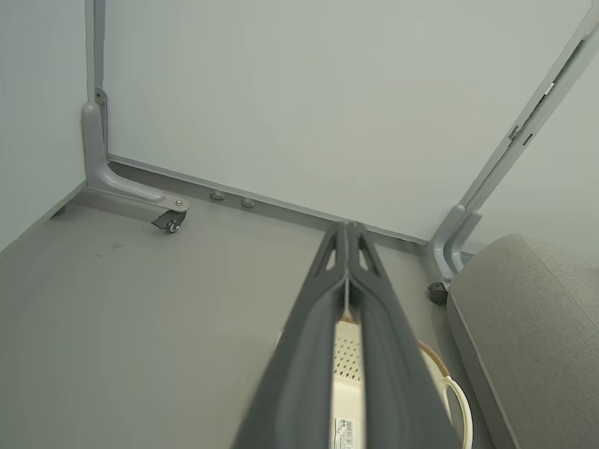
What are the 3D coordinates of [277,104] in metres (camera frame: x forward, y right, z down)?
(0.700, -0.049, -0.274)

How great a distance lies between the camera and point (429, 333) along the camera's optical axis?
73.9 cm

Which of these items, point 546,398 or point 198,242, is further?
point 198,242

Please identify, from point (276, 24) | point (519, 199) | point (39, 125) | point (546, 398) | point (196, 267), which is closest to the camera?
point (546, 398)

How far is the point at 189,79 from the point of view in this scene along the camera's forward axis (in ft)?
2.214

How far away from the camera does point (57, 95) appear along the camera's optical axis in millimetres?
515

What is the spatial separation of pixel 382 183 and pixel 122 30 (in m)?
0.667

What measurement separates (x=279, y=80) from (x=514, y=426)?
79.1cm

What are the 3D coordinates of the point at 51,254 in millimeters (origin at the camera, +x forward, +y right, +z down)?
(629, -471, 57)

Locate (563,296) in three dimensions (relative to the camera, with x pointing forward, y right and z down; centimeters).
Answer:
(46.7, 44.9, 12.5)

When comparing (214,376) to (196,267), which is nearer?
(214,376)

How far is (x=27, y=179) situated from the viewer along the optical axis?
511mm

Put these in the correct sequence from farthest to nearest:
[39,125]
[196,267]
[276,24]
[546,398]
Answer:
[196,267] → [276,24] → [39,125] → [546,398]

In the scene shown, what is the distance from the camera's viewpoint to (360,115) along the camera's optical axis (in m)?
0.709

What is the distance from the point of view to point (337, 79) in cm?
66.3

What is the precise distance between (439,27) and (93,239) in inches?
33.52

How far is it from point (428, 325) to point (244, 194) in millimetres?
595

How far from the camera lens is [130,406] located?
1.549 ft

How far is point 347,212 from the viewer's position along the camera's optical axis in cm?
87.6

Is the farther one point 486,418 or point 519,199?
point 519,199

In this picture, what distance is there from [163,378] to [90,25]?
0.594 meters

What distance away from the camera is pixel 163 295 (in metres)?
0.629

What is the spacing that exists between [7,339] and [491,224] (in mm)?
1125
